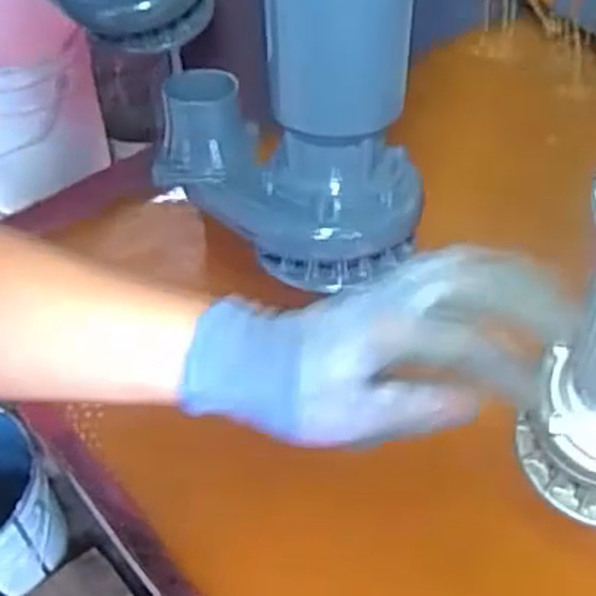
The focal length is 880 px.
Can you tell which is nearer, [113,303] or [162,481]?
[113,303]

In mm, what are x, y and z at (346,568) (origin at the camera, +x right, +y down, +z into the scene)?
(74, 412, 1307)

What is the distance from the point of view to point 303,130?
77.3 centimetres

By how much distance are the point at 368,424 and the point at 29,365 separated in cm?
18.4

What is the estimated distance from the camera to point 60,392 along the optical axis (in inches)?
19.13

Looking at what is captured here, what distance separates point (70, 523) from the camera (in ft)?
5.665

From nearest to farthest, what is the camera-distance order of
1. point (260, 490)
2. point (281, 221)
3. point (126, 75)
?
1. point (281, 221)
2. point (260, 490)
3. point (126, 75)

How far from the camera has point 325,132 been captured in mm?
772

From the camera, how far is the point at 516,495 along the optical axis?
50.79 inches

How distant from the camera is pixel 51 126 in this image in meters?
1.579

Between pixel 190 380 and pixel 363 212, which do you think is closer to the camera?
pixel 190 380

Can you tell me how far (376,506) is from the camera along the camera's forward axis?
1.348 m

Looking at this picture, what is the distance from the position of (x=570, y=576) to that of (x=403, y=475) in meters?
0.295

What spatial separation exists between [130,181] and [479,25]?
81.9 centimetres

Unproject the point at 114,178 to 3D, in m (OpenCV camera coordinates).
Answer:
(-0.310, -0.200, 1.519)

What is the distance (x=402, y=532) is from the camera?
131.3 centimetres

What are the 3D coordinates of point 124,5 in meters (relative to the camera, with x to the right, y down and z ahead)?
(-0.194, -0.328, 1.020)

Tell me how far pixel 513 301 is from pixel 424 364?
5.5cm

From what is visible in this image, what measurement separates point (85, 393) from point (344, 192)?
1.274 feet

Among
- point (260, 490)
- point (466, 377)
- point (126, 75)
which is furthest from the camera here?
point (126, 75)

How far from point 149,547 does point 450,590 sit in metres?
0.437

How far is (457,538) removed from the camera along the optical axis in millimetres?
1283
